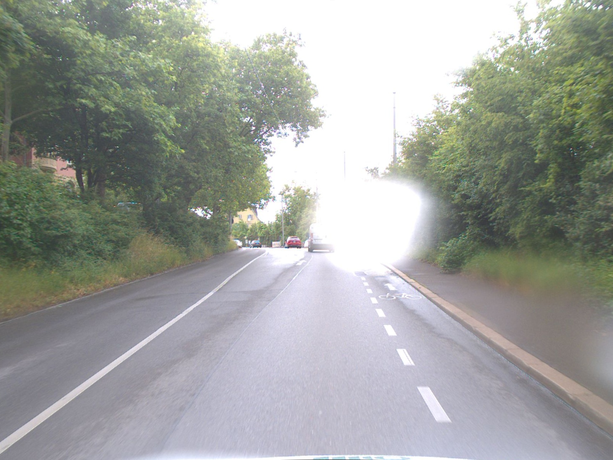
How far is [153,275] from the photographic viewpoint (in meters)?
23.8

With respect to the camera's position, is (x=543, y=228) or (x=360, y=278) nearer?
(x=543, y=228)

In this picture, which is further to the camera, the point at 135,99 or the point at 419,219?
the point at 419,219

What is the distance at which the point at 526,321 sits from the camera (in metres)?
9.49

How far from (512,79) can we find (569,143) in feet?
18.8

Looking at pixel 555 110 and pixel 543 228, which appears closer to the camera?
pixel 555 110

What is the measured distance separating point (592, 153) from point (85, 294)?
12.4m

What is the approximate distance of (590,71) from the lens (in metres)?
10.4

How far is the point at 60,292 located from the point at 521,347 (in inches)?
453

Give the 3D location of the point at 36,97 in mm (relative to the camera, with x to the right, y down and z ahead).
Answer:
(-9820, -4589, 22853)

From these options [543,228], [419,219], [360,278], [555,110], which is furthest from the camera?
[419,219]

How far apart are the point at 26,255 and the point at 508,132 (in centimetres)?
1198

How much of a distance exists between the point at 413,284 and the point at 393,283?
0.70 m

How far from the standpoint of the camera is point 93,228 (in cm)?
1918

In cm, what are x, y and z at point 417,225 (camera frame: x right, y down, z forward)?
(611, -24, 3384)

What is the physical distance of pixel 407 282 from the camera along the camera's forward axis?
17.6 metres

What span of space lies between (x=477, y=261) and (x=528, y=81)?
5.80 metres

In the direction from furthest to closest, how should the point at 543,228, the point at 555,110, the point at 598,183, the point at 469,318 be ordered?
the point at 543,228
the point at 555,110
the point at 598,183
the point at 469,318

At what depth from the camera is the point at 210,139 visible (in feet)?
106

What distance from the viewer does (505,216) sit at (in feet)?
51.4

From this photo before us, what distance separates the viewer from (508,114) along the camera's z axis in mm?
14458

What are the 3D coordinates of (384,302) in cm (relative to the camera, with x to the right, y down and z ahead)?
(165, 148, 1314)

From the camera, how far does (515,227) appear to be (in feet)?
49.2
